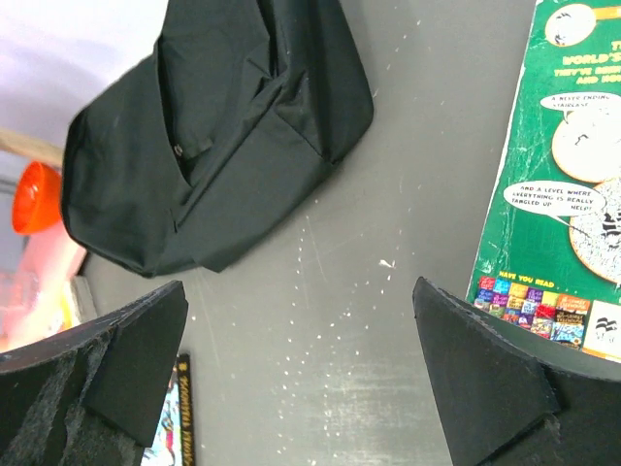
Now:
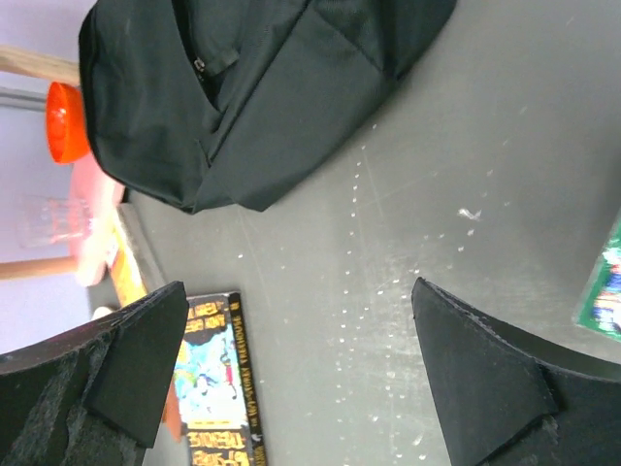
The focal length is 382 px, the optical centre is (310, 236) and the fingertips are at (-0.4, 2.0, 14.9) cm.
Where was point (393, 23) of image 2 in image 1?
[329, 124]
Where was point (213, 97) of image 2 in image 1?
[187, 175]
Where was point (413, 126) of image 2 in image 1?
[345, 200]
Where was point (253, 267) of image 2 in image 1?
[205, 327]
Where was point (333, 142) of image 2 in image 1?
[284, 209]
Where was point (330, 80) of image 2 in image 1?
[283, 161]
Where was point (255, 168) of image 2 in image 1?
[218, 230]
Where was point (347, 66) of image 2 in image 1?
[296, 151]
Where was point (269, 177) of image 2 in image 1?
[229, 238]
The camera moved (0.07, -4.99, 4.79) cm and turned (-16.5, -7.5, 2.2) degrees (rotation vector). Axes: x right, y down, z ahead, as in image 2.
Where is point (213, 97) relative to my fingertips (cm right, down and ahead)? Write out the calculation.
Same point in image 1: (187, 175)
Lens distortion: small
Without the rotation = (187, 175) rotated by (16.5, 7.5, -2.2) degrees = (228, 62)
Shift in y = 62 - 97 = -35 px
Pixels from centre = 62 - 236 = -174 px
Depth = (focal length · move down - pixels from centre · move ahead) / shift = (382 · (-4.99) - (-174) · 4.79) / (-35) = (-1906.18 - (-833.46)) / (-35) = -1072.72 / (-35) = 30.6 cm
Right of the camera = (x - centre x) · depth / focal length = (213 - 310) · 30.6 / 382 = -7.8 cm
Down from the camera = (y - centre y) · depth / focal length = (97 - 236) · 30.6 / 382 = -11.1 cm
From the fingertips = (right, down, depth) - fingertips = (-7.8, -11.1, 30.6) - (-0.4, 2.0, 14.9) = (-7.4, -13.1, 15.7) cm
Would closing now pinch that exact spot? no
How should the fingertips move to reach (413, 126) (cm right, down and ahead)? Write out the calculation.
Same point in image 1: (345, 200)
Lens distortion: small
Without the rotation = (345, 200) rotated by (16.5, 7.5, -2.2) degrees = (397, 78)
Shift in y = 78 - 126 = -48 px
Pixels from centre = 78 - 236 = -158 px
Depth = (focal length · move down - pixels from centre · move ahead) / shift = (382 · (-4.99) - (-158) · 4.79) / (-48) = (-1906.18 - (-756.82)) / (-48) = -1149.36 / (-48) = 23.9 cm
Right of the camera = (x - centre x) · depth / focal length = (413 - 310) · 23.9 / 382 = 6.4 cm
Down from the camera = (y - centre y) · depth / focal length = (126 - 236) · 23.9 / 382 = -6.9 cm
From the fingertips = (right, down, depth) - fingertips = (6.4, -6.9, 23.9) - (-0.4, 2.0, 14.9) = (6.8, -8.9, 9.0) cm
Would closing now pinch that exact spot? no
